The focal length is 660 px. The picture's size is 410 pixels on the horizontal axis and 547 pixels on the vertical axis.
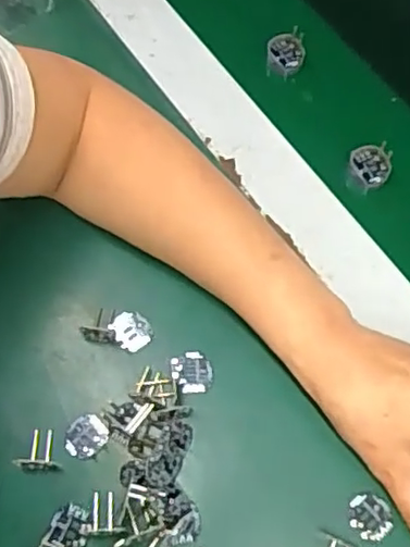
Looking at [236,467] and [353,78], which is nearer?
[236,467]

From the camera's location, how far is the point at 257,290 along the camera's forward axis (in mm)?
366

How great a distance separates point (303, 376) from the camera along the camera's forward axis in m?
0.360

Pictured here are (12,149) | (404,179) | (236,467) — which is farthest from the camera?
(404,179)

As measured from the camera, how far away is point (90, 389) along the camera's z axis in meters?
0.401

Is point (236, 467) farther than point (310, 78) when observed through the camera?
No

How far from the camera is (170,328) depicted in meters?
0.411

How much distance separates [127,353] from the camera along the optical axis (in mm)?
410

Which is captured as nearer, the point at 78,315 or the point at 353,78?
the point at 78,315

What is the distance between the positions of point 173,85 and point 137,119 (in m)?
0.097

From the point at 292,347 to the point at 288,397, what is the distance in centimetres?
4.8

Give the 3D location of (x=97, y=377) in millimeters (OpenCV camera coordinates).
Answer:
(-65, 62, 404)

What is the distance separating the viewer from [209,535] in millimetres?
374

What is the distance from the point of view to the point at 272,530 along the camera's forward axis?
0.375 m

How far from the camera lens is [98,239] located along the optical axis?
42.8 cm

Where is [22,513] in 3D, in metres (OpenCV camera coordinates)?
(-0.102, 0.134, 0.382)

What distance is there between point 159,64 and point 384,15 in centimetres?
93.8

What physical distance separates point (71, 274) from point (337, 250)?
0.563ft

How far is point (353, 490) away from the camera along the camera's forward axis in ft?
1.240

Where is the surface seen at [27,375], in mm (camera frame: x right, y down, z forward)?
(-108, 61, 408)

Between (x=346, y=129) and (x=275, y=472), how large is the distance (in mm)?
236

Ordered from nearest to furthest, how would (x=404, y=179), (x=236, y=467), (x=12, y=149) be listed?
(x=12, y=149), (x=236, y=467), (x=404, y=179)

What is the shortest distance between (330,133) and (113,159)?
0.169 meters
